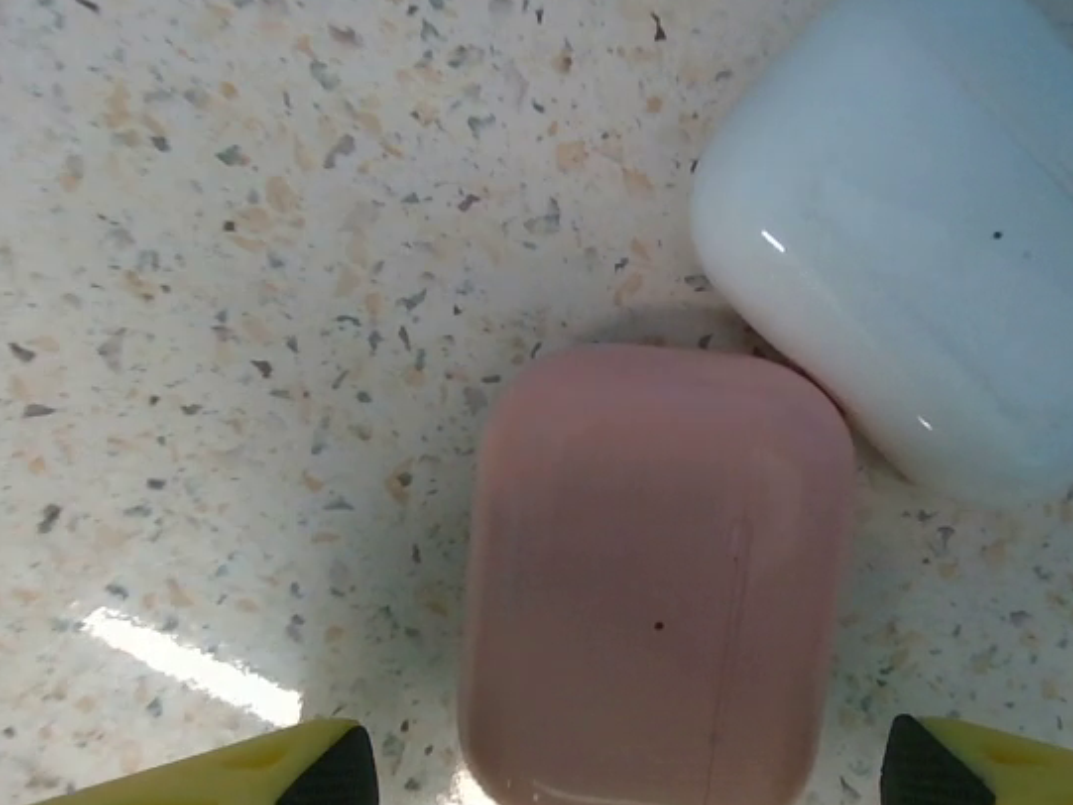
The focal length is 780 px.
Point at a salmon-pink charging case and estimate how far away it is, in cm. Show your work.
Pixel: (665, 492)
Edges: (469, 574), (832, 610)
Size in the image = sqrt((832 - 469)**2 + (610 - 574)**2) = 365 px
Actual size ~ 4.1 cm
Depth = focal length * actual size / size in the image = 780 * 4.1 / 365 = 8.8 cm
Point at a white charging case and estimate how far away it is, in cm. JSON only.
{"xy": [939, 215], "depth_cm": 8.1}
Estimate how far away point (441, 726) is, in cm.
10.8
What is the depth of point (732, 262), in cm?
8.6
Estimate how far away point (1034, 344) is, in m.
0.08
